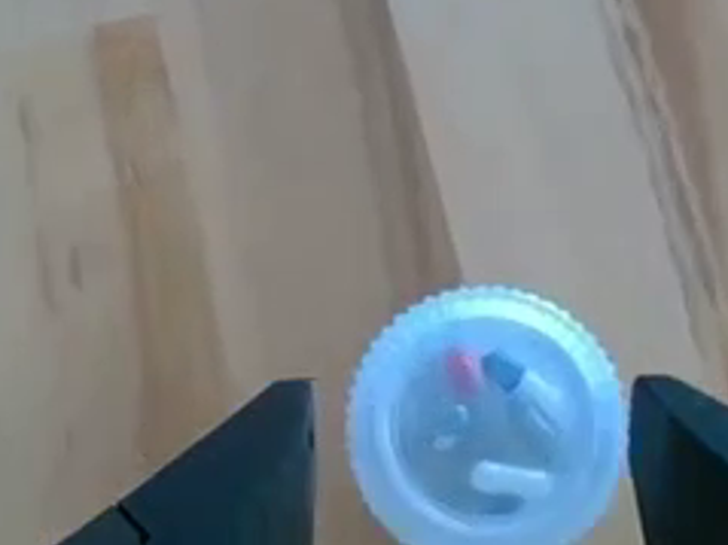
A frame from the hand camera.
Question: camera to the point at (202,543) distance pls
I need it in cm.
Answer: The depth is 6.9 centimetres.

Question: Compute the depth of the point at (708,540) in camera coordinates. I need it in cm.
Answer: About 8.5 centimetres from the camera.

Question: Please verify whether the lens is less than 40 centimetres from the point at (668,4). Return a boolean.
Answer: True

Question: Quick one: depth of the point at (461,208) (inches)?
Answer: Estimated at 6.9 inches.

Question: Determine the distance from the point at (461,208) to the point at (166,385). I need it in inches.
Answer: About 2.4 inches, straight-line.

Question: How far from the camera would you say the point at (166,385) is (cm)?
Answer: It's 17.5 centimetres away.

